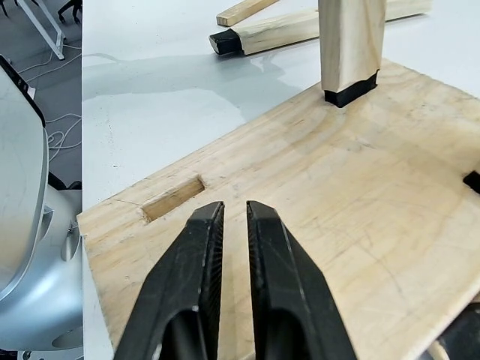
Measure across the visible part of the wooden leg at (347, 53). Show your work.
Actual size ≈ 4.1 cm
Endpoints: (321, 53), (381, 53)
Apparent size = 381 - 321 = 60 px
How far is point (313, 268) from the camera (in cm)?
6.2
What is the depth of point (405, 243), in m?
0.107
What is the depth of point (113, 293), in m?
0.114
